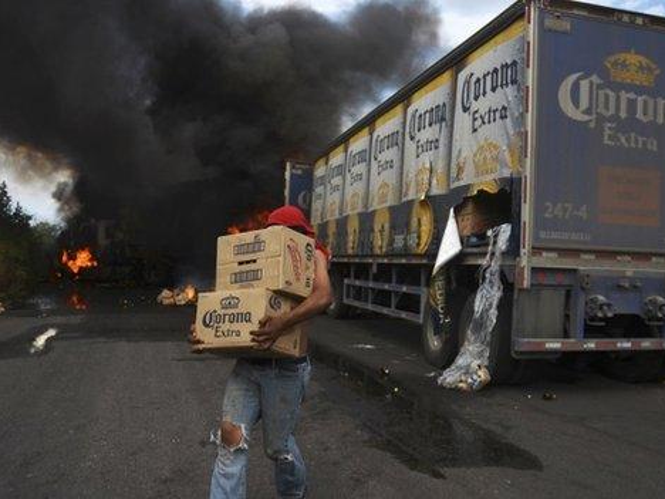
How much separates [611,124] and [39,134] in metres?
22.9

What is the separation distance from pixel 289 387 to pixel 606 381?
217 inches

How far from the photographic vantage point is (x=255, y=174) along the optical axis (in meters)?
25.6

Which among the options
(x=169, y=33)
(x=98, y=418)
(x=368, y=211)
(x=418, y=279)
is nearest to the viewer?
(x=98, y=418)

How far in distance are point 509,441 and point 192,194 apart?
22.5 metres

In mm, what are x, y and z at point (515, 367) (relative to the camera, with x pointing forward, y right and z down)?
(6935, 1834, 1185)

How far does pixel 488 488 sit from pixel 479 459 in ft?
1.89

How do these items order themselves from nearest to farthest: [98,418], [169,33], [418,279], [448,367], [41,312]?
[98,418] < [448,367] < [418,279] < [41,312] < [169,33]

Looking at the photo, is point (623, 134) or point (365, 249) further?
point (365, 249)

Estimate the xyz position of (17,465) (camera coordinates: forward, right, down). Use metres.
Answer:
(4.47, -1.95, 1.34)

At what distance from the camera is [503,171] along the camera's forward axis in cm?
691

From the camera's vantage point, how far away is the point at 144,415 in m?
5.77

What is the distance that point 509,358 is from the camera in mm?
6857

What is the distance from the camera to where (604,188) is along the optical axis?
264 inches

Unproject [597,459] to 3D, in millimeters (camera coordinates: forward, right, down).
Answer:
(4637, 1791, 1423)

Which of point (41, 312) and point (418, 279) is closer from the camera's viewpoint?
point (418, 279)

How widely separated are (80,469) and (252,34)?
2282 centimetres

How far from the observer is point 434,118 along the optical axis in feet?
29.1

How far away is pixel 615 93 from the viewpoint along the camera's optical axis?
6.73m

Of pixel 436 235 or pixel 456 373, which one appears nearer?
pixel 456 373

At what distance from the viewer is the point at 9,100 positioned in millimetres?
24263

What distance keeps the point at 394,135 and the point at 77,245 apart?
1986 cm

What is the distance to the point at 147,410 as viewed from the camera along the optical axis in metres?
5.97
